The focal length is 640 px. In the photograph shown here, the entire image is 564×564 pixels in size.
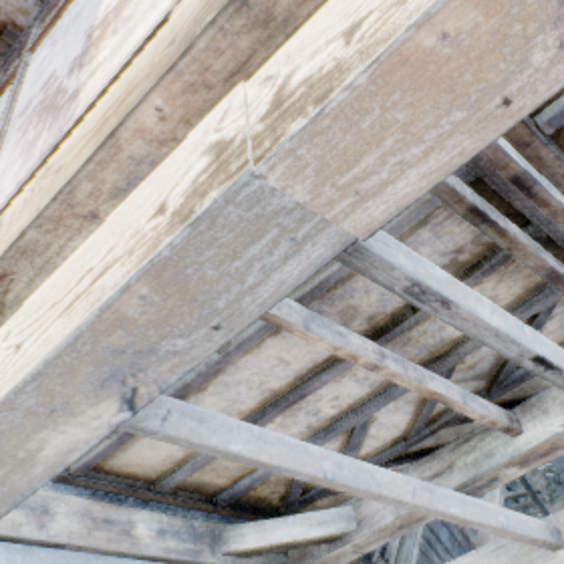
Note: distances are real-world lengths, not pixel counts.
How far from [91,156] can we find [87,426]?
2.19ft

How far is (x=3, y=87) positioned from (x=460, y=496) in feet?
13.4

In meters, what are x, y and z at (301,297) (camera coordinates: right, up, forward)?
(0.10, -0.05, 2.77)

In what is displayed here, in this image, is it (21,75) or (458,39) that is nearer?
(458,39)

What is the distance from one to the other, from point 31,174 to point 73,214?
115 centimetres

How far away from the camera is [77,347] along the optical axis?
4.34ft

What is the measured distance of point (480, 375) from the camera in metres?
3.50

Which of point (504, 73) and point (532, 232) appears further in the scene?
point (532, 232)

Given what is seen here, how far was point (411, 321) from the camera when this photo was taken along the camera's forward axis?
2.98m

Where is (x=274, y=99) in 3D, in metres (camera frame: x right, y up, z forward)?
(-0.01, 0.31, 1.07)

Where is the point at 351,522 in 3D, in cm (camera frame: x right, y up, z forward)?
(46, -150, 415)

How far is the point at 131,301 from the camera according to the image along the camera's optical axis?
1.23 m

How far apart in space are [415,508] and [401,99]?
6.35 ft

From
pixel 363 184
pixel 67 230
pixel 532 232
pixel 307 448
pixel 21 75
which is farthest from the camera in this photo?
pixel 21 75

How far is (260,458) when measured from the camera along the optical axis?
1996mm

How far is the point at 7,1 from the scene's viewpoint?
5066 millimetres

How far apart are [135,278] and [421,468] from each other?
3.14 metres

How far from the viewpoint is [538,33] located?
0.86 meters

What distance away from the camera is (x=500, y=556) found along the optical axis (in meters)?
3.31

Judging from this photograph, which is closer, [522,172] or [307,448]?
[522,172]

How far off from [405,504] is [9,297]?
1.54 metres

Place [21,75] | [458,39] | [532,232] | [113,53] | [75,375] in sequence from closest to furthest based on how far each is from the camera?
[458,39] < [75,375] < [532,232] < [113,53] < [21,75]

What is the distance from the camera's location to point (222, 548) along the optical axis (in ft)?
13.6
